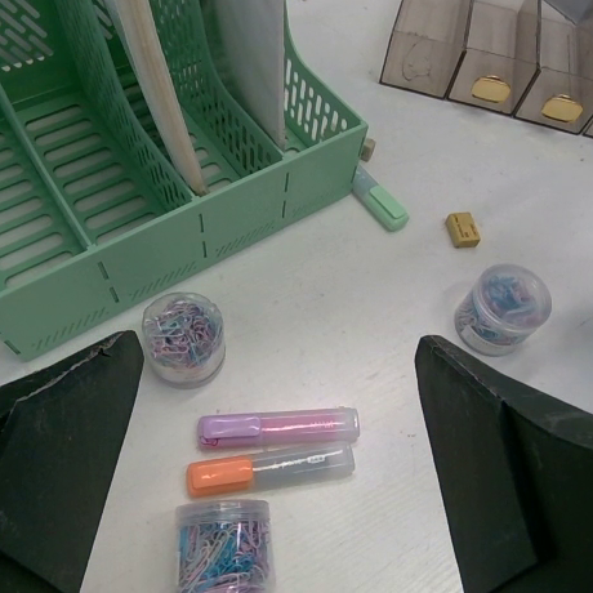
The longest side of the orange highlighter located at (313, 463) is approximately 4.6 in.
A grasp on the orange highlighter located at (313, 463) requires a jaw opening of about 1.0 in.
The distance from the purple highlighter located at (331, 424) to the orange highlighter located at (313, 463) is 1.2 in.
